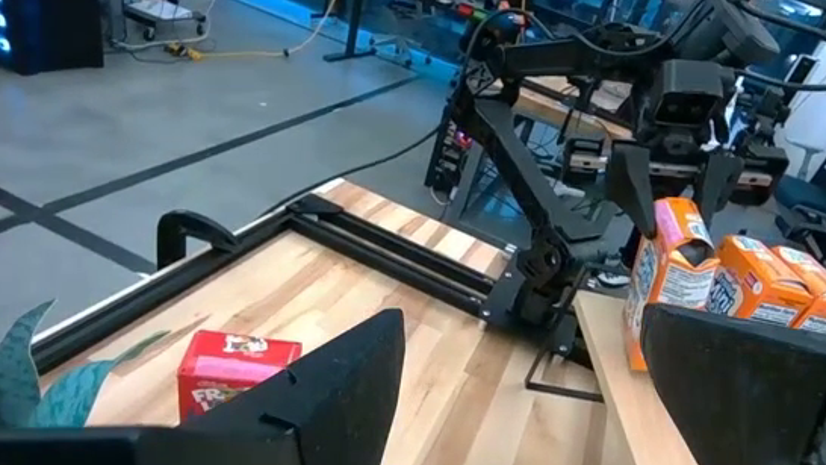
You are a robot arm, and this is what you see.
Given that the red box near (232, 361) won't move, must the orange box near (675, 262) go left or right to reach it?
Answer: left
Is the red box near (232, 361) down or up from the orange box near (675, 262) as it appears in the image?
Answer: down
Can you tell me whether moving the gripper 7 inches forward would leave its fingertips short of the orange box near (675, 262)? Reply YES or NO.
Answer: YES
